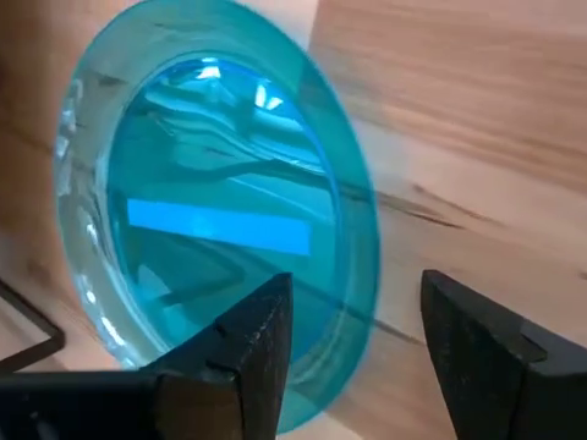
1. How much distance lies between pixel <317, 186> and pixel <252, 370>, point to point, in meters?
0.073m
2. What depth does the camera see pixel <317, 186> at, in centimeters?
12.8cm
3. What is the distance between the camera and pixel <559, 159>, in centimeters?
9.0cm
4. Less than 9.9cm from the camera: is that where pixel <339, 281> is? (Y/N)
N
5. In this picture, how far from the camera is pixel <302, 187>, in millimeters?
131mm
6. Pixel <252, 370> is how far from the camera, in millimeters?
65mm
